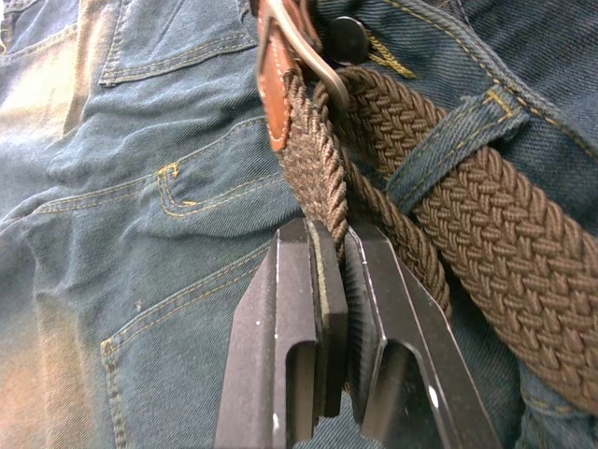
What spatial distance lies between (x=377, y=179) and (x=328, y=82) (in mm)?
33

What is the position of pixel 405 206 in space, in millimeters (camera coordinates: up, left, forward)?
(5, -30, 103)

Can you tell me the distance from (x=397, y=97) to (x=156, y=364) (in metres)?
0.183

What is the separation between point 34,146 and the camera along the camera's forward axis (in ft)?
1.034

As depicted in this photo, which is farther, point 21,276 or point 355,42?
point 21,276

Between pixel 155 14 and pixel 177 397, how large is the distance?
0.267 m

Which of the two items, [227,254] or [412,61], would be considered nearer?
[412,61]

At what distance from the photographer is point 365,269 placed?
2.67 inches

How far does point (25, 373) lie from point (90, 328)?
0.075 m

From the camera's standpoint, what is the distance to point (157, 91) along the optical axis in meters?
0.248

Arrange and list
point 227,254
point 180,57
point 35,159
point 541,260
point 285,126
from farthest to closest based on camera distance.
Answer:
1. point 35,159
2. point 180,57
3. point 227,254
4. point 285,126
5. point 541,260

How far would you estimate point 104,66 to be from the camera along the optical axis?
0.927 ft

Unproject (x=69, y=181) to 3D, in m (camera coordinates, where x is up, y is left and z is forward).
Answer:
(0.030, 0.165, 0.262)

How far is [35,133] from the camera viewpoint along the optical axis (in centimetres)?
32.4

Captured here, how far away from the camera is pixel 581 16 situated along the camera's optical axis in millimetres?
132

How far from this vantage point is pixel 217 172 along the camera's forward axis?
201 mm

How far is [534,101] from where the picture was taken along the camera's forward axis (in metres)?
0.097
